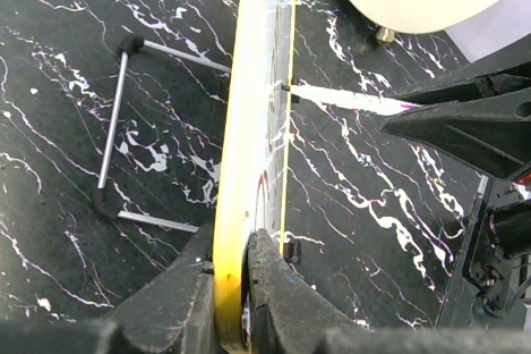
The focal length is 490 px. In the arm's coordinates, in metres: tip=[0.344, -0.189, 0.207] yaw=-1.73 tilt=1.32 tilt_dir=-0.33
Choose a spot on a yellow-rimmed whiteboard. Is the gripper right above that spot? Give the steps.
Yellow-rimmed whiteboard: at (253, 182)
Spot straight below the gripper: (57, 310)
Offset right in the image ≈ -0.013 m (measured parallel to the ground, though from here the point appears right of the landing spot)
Offset up in the image ≈ 0.005 m
Image right, in the arm's axes = (cos(yaw), sin(yaw)) = (cos(-1.73), sin(-1.73)) = (-0.159, -0.987)
Image up, in the arm's axes = (-sin(yaw), cos(yaw)) = (0.987, -0.159)
Move = offset right × image right + offset up × image up = -0.013 × (-0.159, -0.987) + 0.005 × (0.987, -0.159) = (0.007, 0.012) m
Goal = tip + move = (0.344, -0.189) + (0.007, 0.012) = (0.351, -0.177) m
Distance to move = √(0.007² + 0.012²) = 0.014 m
Lined up (within 0.02 m)? 0.014 < 0.02, so yes
